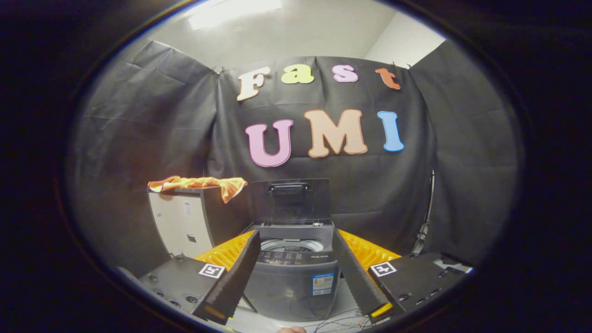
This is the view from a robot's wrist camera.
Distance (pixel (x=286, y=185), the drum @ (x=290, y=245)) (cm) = 29.7
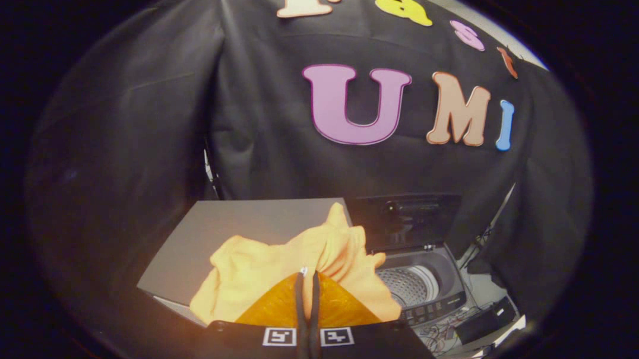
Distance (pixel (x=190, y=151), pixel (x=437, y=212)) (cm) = 74.8
